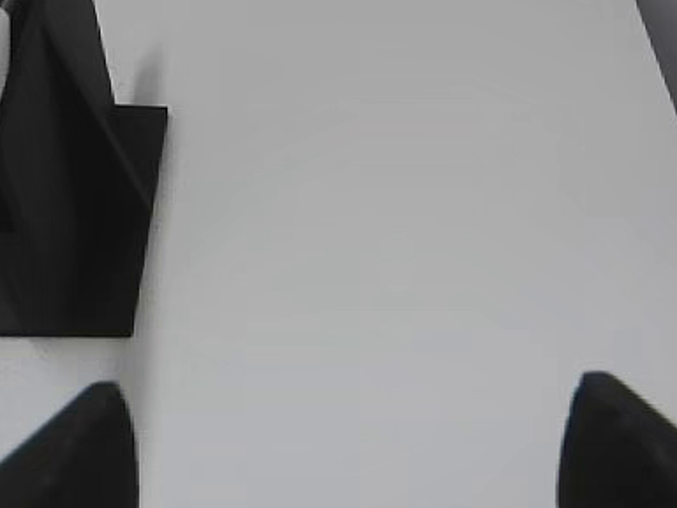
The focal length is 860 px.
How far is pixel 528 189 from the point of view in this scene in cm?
48.4

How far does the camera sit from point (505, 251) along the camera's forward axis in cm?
45.4

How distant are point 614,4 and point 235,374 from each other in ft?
1.271

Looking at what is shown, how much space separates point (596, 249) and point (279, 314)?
174 millimetres

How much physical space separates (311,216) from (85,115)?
4.95 inches

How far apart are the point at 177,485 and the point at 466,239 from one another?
0.196 m

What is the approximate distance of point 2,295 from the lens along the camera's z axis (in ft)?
1.347

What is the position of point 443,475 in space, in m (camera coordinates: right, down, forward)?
(0.045, 0.096, 0.372)

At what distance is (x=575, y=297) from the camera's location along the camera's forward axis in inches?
17.21

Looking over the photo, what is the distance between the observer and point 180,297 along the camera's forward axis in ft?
1.389

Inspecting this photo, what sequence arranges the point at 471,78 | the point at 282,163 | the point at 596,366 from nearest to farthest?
1. the point at 596,366
2. the point at 282,163
3. the point at 471,78

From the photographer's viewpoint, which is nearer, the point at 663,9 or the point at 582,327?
the point at 582,327

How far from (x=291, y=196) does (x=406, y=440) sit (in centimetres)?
15.4

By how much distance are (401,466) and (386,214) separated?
14.6cm

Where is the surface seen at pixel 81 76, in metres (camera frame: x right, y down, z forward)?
(-0.114, -0.079, 0.391)

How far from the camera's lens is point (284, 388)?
1.293ft

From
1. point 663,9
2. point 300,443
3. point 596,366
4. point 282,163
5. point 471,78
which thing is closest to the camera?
point 300,443

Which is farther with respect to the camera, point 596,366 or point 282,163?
point 282,163

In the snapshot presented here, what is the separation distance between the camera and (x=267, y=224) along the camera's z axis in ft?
1.495

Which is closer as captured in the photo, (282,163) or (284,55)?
(282,163)

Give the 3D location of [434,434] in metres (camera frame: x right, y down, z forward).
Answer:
(0.043, 0.081, 0.384)

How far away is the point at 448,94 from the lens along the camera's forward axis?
53.1cm

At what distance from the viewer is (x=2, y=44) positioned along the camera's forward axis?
0.325m
